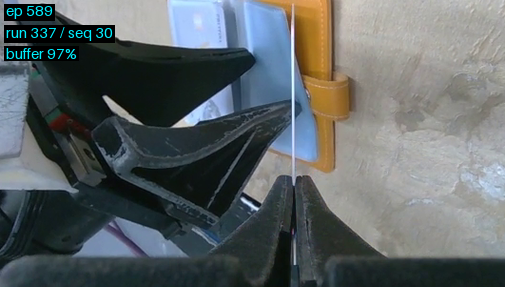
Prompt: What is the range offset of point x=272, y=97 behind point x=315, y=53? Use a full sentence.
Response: Point x=272, y=97 sits deeper in the scene than point x=315, y=53, by 0.038 m.

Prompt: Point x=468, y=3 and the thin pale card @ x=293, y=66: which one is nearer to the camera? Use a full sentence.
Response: Comparing point x=468, y=3 and the thin pale card @ x=293, y=66, the smaller distance from the camera belongs to point x=468, y=3.

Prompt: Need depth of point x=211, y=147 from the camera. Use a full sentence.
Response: From where the picture was taken, point x=211, y=147 is about 0.194 m away.

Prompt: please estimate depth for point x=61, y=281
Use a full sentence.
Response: Point x=61, y=281 has a depth from the camera of 0.035 m.

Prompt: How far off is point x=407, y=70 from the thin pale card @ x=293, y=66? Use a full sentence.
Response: As the crow flies, the thin pale card @ x=293, y=66 to point x=407, y=70 is 0.061 m.

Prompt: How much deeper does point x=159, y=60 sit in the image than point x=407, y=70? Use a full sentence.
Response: From the viewpoint, point x=159, y=60 is farther than point x=407, y=70 by approximately 0.032 m.

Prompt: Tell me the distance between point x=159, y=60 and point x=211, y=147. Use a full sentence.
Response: The distance from point x=159, y=60 to point x=211, y=147 is 0.059 m.

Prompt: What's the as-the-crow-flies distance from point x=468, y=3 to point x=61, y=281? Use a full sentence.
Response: distance from point x=468, y=3 to point x=61, y=281 is roughly 0.174 m

